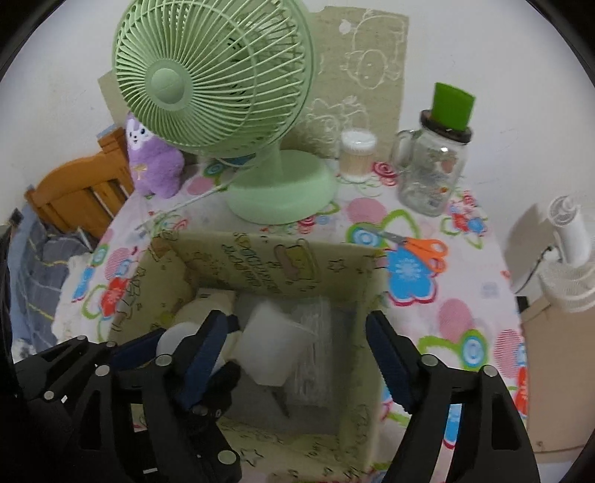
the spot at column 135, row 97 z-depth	13.7 centimeters
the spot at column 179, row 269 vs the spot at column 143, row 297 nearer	the spot at column 143, row 297
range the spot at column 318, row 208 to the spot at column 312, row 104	18.4 centimeters
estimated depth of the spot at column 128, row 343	10.9 centimeters
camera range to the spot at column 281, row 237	16.5 centimeters
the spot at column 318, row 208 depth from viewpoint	31.1 centimeters
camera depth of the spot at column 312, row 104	31.9 centimeters
